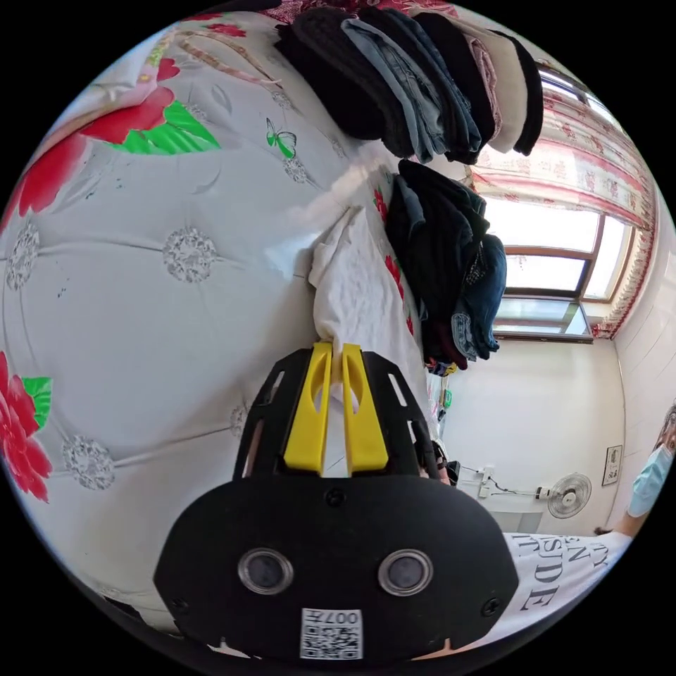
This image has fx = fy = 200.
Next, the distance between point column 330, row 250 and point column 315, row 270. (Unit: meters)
0.033 m

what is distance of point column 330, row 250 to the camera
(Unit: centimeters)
20.5 cm

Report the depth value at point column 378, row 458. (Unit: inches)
2.4 in

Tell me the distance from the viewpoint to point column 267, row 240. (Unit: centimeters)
15.1 cm

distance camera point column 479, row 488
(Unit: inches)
55.1 in

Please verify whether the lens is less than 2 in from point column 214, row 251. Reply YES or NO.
NO

